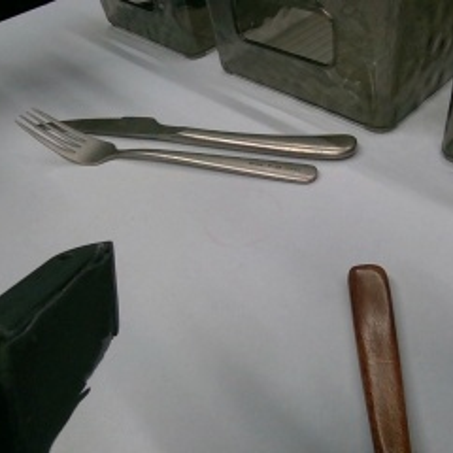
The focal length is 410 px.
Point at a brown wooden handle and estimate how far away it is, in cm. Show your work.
Pixel: (372, 306)
Edge pixels: (359, 362), (398, 356)
Size in the image = √((398 - 359)² + (362 - 356)²) = 39 px
True size ≈ 1.4 cm
Distance = focal length × true size / size in the image = 410 × 1.4 / 39 = 14.7 cm
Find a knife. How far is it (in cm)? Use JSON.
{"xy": [314, 146], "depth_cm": 22.6}
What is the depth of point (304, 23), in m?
0.343
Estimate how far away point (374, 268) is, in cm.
16.5
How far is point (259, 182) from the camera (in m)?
0.221
